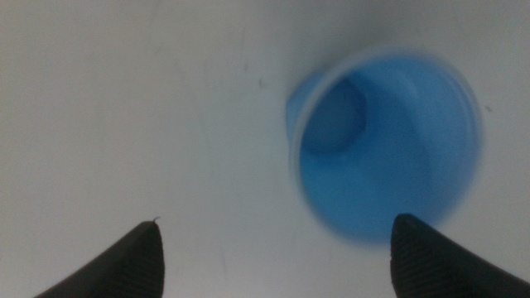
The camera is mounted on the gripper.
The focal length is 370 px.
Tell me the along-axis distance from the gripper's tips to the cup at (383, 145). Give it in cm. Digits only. 9
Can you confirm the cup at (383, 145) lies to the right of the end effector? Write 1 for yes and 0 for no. 1
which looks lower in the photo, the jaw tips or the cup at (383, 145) the jaw tips
